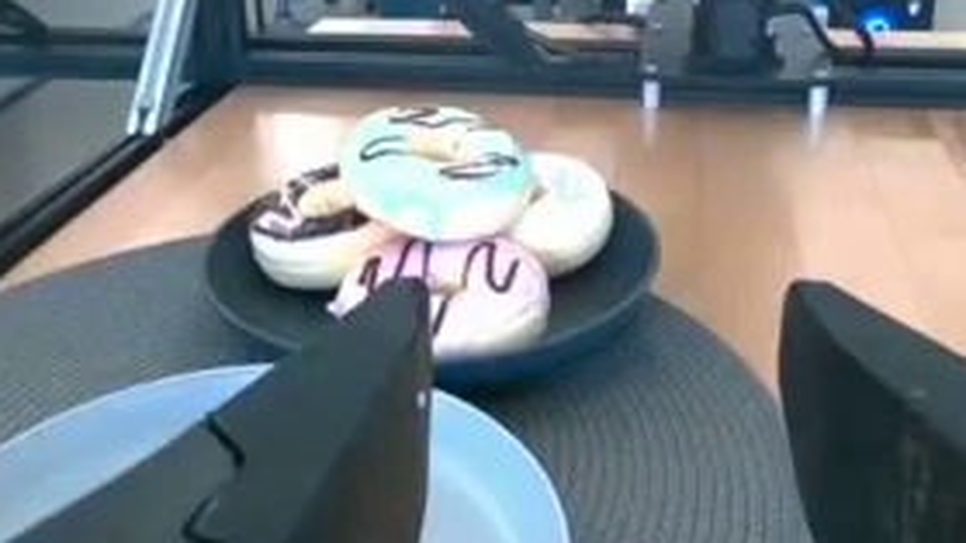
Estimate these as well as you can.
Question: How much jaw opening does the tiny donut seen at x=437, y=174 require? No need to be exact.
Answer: 80 millimeters

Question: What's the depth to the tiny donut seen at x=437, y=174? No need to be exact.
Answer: 466 millimeters

